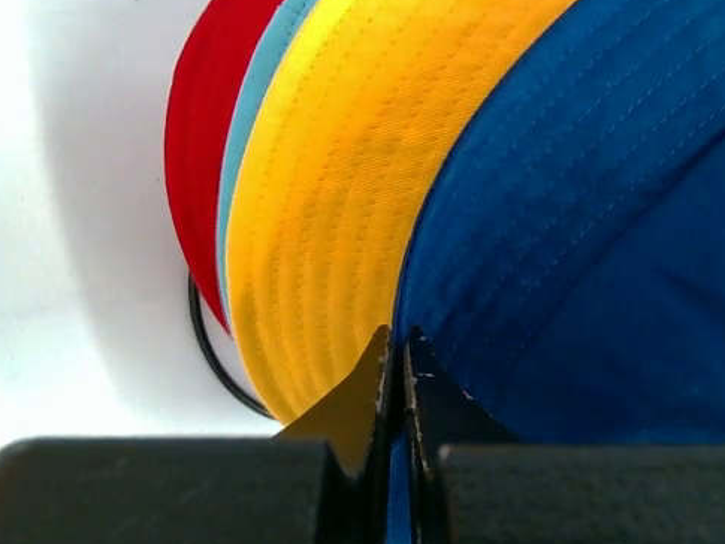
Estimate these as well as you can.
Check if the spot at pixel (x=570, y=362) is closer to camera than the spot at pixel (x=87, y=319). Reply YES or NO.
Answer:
YES
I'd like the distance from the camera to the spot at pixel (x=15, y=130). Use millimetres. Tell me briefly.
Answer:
About 238mm.
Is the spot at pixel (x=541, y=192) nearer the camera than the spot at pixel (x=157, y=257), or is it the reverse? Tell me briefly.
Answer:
The closer one is the spot at pixel (x=541, y=192).
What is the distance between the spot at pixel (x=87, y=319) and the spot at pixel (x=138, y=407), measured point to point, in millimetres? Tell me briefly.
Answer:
Somewhere around 44mm.
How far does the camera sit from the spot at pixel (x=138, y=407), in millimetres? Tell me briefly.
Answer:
Somewhere near 259mm.
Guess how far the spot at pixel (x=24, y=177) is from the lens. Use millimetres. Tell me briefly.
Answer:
Roughly 238mm from the viewpoint.
